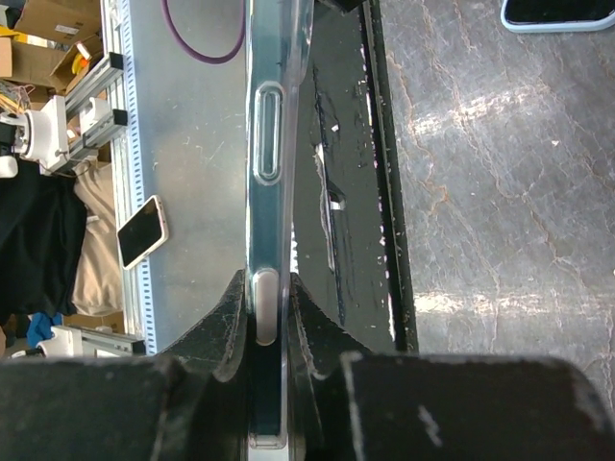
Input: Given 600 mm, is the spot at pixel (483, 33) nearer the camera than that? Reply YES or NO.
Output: YES
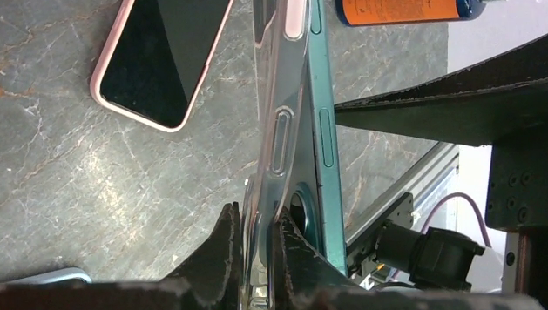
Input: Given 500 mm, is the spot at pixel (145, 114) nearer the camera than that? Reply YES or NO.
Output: YES
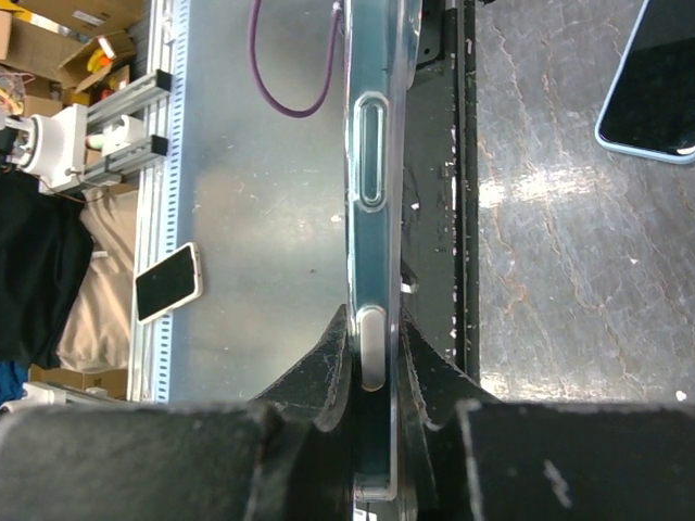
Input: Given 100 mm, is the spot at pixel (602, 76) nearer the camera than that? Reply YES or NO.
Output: NO
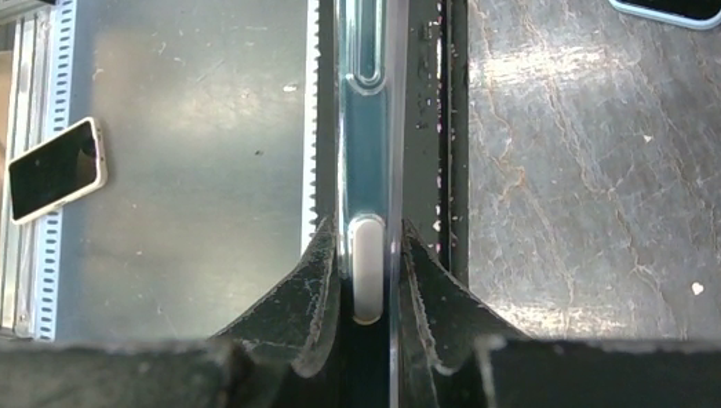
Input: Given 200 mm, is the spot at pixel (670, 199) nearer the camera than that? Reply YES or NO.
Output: NO
